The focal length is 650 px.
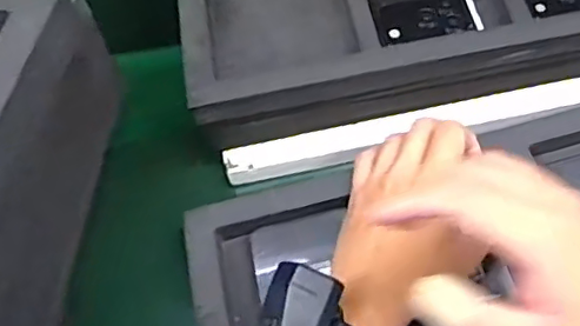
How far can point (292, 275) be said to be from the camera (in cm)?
34.2

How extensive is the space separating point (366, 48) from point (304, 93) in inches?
2.17

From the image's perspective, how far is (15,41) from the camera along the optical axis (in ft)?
1.169

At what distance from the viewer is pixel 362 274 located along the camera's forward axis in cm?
39.3

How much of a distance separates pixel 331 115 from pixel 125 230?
165 millimetres

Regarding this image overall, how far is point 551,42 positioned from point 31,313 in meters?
0.377

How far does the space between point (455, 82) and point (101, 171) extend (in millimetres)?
260

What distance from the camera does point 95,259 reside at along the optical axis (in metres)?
0.494

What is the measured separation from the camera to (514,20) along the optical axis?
0.468 m

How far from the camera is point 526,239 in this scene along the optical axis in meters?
0.266

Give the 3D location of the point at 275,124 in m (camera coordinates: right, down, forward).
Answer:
(-0.007, -0.029, 0.494)

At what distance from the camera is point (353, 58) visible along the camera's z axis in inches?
18.35

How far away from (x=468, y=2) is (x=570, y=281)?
29.9 cm

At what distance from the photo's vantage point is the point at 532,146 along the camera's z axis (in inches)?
18.52

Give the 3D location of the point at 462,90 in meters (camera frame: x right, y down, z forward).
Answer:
(0.131, -0.056, 0.479)

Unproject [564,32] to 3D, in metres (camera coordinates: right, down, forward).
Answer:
(0.201, -0.097, 0.449)

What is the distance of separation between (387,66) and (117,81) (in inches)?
7.84

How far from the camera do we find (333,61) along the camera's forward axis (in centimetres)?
46.8
